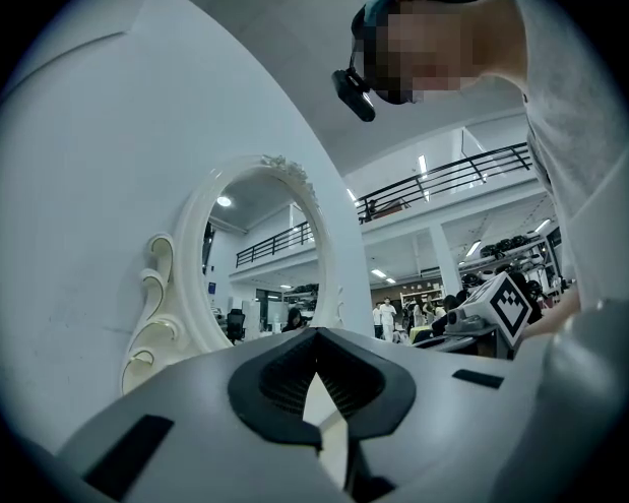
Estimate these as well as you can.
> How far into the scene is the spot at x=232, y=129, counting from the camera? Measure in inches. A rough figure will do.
around 15 in
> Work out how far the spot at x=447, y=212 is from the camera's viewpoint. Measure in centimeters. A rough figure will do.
around 228 cm
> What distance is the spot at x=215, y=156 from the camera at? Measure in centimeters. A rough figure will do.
around 32 cm
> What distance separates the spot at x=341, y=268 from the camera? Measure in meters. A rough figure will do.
around 0.72 m
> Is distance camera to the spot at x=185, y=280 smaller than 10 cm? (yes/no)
no
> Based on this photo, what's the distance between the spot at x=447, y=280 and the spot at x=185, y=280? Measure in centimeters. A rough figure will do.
around 319 cm
